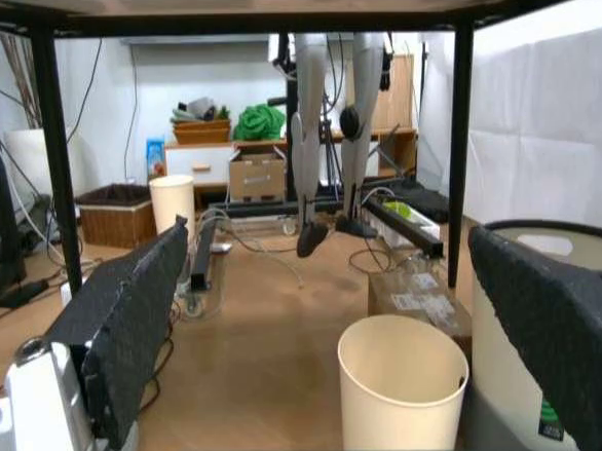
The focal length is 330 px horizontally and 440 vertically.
**From the camera's point of view, which is nearer: the surface at (140, 312) or the cardboard box at pixel (415, 300)?**
Weighing the surface at (140, 312) against the cardboard box at pixel (415, 300) for camera distance, the nearer is the surface at (140, 312).

**Estimate how far the surface at (370, 196) lies from the cardboard box at pixel (415, 300) in the physical scene.**
The distance of the cardboard box at pixel (415, 300) from the surface at (370, 196) is about 1.21 meters.

**Which is nearer in depth, the surface at (493, 363) or the surface at (396, 84)?**
Between the surface at (493, 363) and the surface at (396, 84), the one more in the foreground is the surface at (493, 363).

**For this image, determine the depth of the surface at (370, 196).**
The z-distance from the camera to the surface at (370, 196) is 2.03 meters.

**is the camera less than 1 meter away from the surface at (508, 159)
Answer yes or no.**
no

**Looking at this photo, would you say the surface at (495, 414) is nearer to the camera than the surface at (173, 188)? Answer yes or no.**
yes

